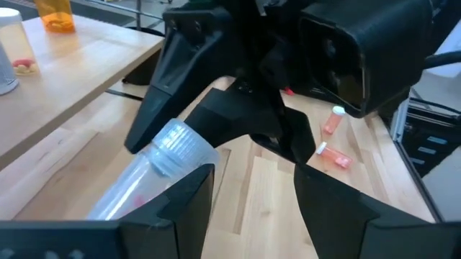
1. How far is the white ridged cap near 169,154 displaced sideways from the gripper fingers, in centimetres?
Left: 4.0 cm.
